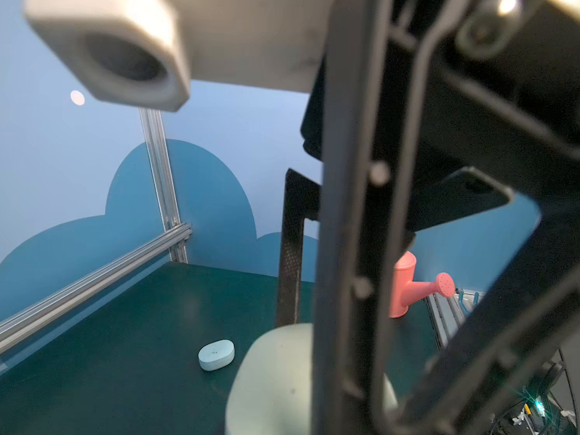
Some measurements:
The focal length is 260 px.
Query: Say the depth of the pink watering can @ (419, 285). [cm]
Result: 48 centimeters.
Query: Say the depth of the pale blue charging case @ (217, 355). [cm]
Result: 42 centimeters.
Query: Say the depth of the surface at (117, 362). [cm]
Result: 45 centimeters.
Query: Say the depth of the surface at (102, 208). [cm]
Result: 58 centimeters.
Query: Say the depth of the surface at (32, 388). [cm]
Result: 41 centimeters.
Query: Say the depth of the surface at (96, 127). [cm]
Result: 55 centimeters.
